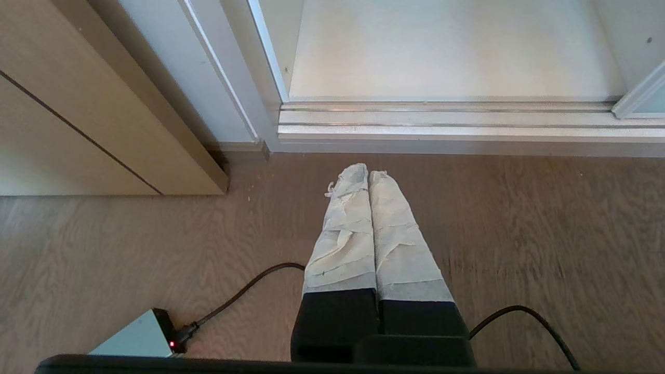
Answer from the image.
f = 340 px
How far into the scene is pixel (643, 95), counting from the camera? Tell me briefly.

Relative to the camera, pixel (643, 95) sits at a depth of 0.681 meters.

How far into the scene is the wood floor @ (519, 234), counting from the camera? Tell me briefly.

Relative to the camera, the wood floor @ (519, 234) sits at a depth of 0.728 meters.

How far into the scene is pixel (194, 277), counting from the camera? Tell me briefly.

Relative to the camera, pixel (194, 277) sits at a depth of 0.731 meters.

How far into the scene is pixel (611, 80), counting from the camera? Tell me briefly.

Relative to the camera, pixel (611, 80) sits at a depth of 0.787 meters.

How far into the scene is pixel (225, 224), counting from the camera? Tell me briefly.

Relative to the camera, pixel (225, 224) sits at a depth of 0.780 meters.

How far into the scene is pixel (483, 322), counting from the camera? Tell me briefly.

Relative to the camera, pixel (483, 322) sits at a depth of 0.655 meters.

